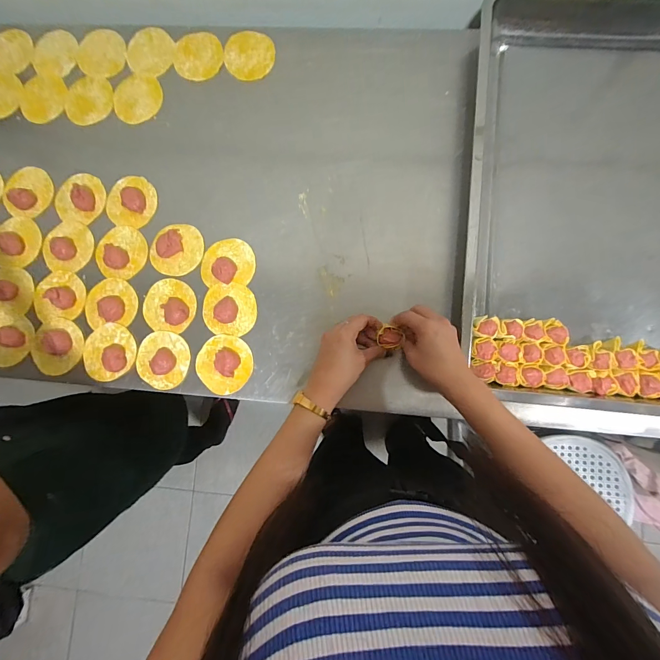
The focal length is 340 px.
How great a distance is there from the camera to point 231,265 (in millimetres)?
514

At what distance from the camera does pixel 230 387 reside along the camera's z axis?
50.5 centimetres

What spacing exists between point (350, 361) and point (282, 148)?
365 mm

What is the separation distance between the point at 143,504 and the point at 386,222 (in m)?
1.343

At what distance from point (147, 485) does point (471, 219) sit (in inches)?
29.78

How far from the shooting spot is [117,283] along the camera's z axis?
527mm

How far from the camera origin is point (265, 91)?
55.2 cm

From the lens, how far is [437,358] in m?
0.401

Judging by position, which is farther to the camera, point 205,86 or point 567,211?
point 205,86

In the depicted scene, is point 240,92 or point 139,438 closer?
point 240,92

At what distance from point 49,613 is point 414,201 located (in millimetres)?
1970

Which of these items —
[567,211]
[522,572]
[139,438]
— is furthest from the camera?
[139,438]

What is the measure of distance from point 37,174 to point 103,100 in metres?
0.162

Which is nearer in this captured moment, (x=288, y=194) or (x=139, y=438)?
(x=288, y=194)

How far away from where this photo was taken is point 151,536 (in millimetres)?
1260

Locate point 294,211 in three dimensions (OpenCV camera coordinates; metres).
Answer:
(-0.055, -0.183, 0.527)

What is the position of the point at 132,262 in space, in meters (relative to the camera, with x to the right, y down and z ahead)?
(-0.307, -0.106, 0.530)

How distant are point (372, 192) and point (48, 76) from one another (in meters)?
0.576

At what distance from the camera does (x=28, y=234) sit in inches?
21.36

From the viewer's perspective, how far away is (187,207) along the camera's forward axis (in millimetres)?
538

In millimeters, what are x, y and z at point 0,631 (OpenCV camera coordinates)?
(-427, 392, 443)

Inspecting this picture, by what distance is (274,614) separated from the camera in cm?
17.7

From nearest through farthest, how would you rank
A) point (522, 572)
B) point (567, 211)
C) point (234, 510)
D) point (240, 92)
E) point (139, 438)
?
point (522, 572) → point (234, 510) → point (567, 211) → point (240, 92) → point (139, 438)
